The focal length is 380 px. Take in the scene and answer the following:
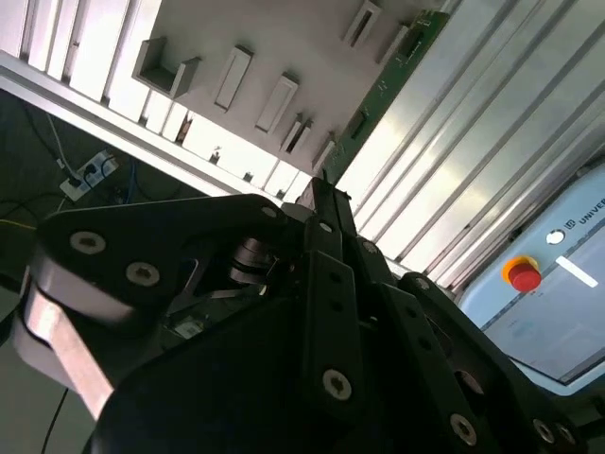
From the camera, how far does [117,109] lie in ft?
1.215

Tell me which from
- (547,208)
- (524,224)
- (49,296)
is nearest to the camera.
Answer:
(49,296)

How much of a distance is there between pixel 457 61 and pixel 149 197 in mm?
1231

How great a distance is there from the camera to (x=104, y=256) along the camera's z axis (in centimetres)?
7.3

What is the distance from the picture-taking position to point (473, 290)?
423 mm

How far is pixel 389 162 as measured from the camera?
0.386 m

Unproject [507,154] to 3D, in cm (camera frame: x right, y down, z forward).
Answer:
(20.7, -7.0, 37.4)

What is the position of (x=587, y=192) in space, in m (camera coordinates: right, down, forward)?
(0.273, -0.030, 0.353)

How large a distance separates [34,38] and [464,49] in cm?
39.3

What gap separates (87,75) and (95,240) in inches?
14.04

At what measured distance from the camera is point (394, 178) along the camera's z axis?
15.47 inches

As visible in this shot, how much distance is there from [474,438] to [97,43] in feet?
1.336

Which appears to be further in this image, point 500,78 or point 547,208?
point 547,208

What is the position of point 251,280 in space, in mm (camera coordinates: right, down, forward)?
(-15, 17, 114)

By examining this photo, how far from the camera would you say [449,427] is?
64mm

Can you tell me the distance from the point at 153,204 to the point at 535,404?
0.104 metres

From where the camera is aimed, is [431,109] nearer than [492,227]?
Yes

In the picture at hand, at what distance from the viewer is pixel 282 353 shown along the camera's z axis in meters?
0.075

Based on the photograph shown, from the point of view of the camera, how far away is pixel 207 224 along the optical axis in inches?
3.84

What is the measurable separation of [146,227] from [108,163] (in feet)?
4.485

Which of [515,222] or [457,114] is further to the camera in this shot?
[515,222]

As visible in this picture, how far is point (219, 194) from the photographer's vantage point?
411 millimetres

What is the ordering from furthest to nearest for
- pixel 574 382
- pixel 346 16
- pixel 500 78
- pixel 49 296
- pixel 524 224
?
pixel 574 382, pixel 524 224, pixel 500 78, pixel 346 16, pixel 49 296
